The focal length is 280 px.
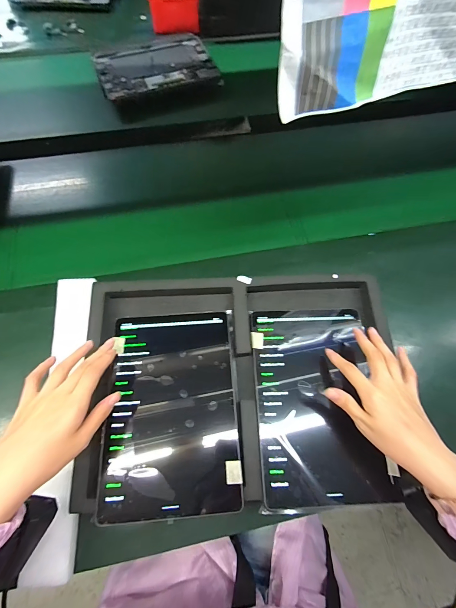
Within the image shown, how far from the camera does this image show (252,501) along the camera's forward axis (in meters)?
0.315

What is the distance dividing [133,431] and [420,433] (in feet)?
1.065

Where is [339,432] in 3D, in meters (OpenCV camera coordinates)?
(0.140, 0.162, 0.347)

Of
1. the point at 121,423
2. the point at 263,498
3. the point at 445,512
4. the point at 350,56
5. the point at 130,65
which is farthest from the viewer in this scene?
the point at 130,65

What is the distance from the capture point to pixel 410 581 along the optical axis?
0.808m

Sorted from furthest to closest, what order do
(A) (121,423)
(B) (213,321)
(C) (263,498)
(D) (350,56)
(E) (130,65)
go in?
(E) (130,65), (B) (213,321), (A) (121,423), (C) (263,498), (D) (350,56)

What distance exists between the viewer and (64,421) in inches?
10.92

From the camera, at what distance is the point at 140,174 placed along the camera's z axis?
2.056 ft

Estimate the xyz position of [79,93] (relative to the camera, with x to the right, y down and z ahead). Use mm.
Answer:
(-359, -506, 711)

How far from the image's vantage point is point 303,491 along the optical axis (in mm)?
320

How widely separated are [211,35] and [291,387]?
2.849ft

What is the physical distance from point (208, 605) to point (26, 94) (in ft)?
3.523

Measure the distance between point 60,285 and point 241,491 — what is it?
0.378 metres

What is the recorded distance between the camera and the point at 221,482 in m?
0.323

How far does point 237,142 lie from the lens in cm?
63.2

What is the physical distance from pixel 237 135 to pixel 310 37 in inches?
17.89

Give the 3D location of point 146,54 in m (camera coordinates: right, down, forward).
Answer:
(-0.189, -0.579, 0.687)

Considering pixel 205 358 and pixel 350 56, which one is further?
pixel 205 358

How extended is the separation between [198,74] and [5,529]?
2.732 ft

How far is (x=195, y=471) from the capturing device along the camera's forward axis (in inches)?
12.91

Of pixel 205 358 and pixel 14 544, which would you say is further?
pixel 205 358

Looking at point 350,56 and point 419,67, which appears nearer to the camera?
point 350,56

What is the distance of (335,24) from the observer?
20.7 cm
